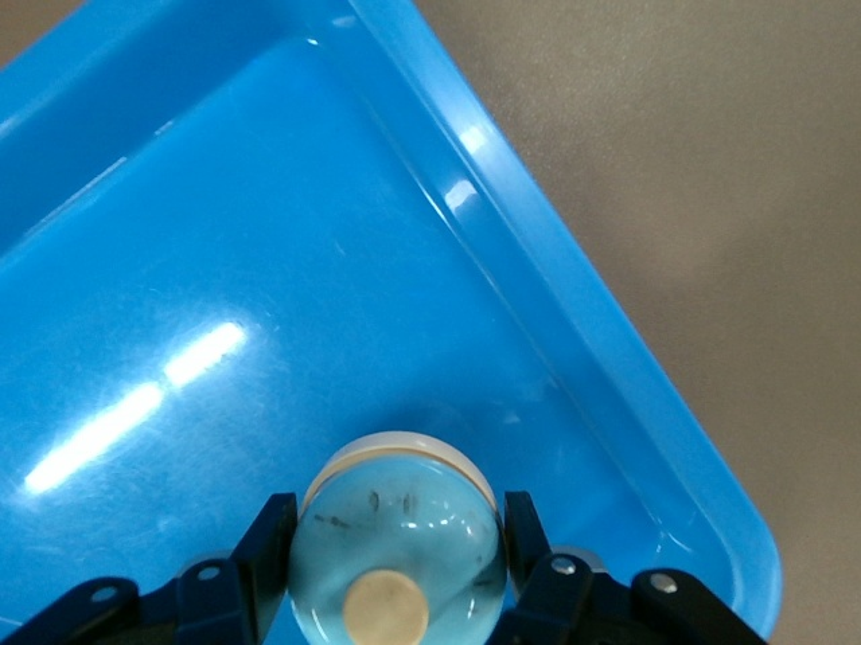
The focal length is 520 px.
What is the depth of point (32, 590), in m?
0.19
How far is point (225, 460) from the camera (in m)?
0.18
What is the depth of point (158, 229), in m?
0.18
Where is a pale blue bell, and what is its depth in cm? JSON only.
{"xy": [397, 530], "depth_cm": 11.9}
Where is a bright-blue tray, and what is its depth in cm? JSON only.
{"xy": [269, 242], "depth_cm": 17.6}
